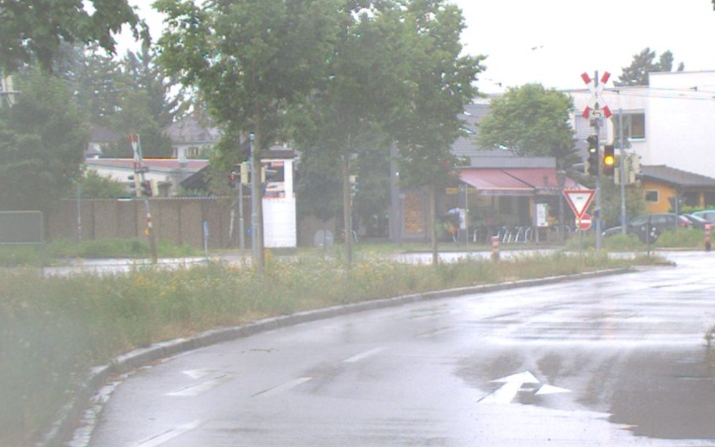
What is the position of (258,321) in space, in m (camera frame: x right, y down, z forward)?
(-1.26, 1.23, 35.32)

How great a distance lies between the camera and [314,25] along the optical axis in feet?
143

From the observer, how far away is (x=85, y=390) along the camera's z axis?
20.2 metres

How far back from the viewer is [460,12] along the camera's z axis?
187 ft

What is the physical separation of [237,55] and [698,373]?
16764 millimetres

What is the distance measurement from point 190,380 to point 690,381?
4975 millimetres

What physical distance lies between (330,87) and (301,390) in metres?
19.6

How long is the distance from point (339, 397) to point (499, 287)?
31416mm

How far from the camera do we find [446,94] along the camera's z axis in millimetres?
56536

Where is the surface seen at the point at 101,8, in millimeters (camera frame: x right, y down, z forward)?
(-2127, -1772, 23173)

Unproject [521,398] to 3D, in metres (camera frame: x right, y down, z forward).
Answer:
(1.41, 1.49, 23.94)

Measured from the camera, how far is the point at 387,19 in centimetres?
4863

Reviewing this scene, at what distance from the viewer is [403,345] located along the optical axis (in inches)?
1268

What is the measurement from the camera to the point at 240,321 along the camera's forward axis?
3489 cm

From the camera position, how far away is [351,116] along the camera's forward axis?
50206 mm

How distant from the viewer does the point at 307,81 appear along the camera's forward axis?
142 ft

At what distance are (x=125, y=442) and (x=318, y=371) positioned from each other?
8.86 meters

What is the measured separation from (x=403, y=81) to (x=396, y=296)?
17.0ft
